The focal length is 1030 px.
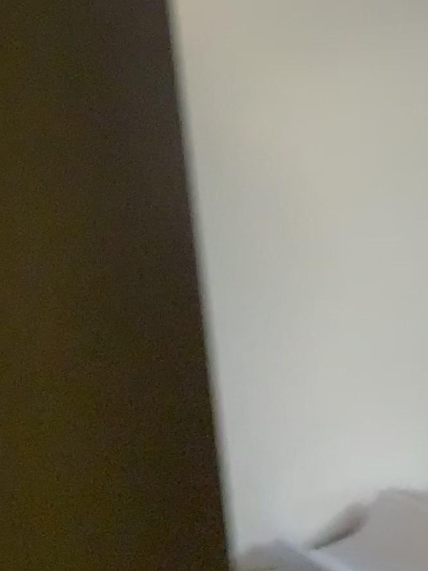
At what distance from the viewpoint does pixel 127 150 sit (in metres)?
1.08

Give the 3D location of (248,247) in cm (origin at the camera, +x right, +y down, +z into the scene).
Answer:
(6, -7, 193)

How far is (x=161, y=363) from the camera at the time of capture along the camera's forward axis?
1.11 m

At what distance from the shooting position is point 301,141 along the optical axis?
2.00 m

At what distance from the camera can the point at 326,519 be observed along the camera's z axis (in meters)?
2.07

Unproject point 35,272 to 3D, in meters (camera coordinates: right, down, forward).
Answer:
(-0.17, -0.01, 1.03)

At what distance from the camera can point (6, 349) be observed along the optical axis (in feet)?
3.32

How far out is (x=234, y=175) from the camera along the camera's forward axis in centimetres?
190

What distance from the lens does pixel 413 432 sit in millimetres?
2220

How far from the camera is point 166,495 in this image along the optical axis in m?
1.12

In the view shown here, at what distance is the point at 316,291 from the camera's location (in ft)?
6.69

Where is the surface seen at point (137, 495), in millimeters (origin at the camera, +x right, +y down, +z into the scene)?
(-77, 212, 1104)
